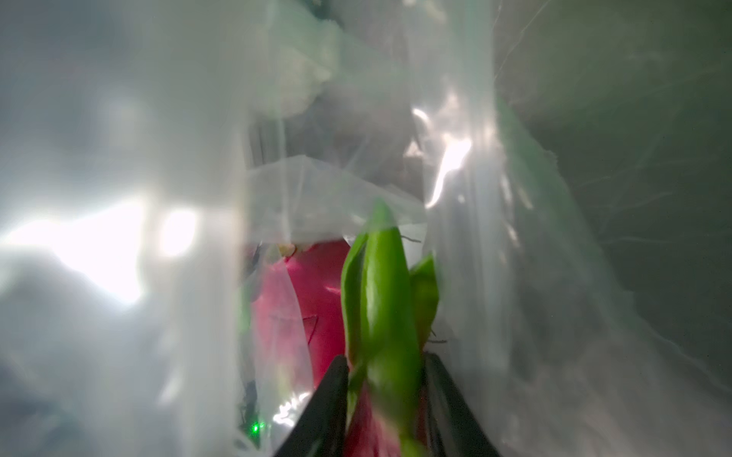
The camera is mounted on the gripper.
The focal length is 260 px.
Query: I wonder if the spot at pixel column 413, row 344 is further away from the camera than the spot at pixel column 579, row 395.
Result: No
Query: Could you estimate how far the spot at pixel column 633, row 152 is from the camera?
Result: Around 0.096 m
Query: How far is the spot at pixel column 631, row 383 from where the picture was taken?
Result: Around 0.098 m
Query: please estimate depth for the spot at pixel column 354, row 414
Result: Around 0.089 m
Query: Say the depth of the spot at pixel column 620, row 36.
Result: Around 0.098 m
